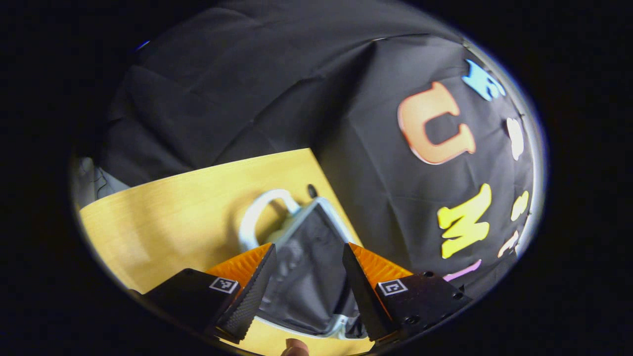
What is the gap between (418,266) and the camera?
1.670ft

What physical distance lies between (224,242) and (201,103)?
0.490m

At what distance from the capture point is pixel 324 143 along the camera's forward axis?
20.43 inches

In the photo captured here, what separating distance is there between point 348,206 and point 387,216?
152 mm

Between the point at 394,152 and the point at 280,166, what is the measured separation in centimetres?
35.0

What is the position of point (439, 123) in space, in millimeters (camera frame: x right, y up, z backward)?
(407, 215, -369)

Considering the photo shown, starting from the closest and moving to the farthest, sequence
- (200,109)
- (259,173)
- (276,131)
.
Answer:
(259,173) → (200,109) → (276,131)

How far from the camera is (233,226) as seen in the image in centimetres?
19.8

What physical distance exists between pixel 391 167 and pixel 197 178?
1.652ft

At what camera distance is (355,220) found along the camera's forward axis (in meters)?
0.559

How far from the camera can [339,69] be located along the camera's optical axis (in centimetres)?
38.2

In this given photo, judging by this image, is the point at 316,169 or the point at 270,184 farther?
the point at 316,169

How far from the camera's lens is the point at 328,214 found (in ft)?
1.094

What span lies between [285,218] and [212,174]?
15.9 cm

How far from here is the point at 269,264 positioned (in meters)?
0.111

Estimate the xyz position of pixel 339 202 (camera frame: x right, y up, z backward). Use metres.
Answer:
(0.084, -0.087, -0.560)

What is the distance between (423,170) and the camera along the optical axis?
17.07 inches

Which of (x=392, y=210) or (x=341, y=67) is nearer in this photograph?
(x=341, y=67)

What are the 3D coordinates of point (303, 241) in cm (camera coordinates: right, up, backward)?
(-2.3, -12.2, -26.5)

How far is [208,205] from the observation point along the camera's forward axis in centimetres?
17.9

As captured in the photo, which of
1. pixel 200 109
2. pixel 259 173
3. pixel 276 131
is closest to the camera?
pixel 259 173

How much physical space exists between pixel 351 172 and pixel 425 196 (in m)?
0.282

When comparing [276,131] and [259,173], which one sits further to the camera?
[276,131]
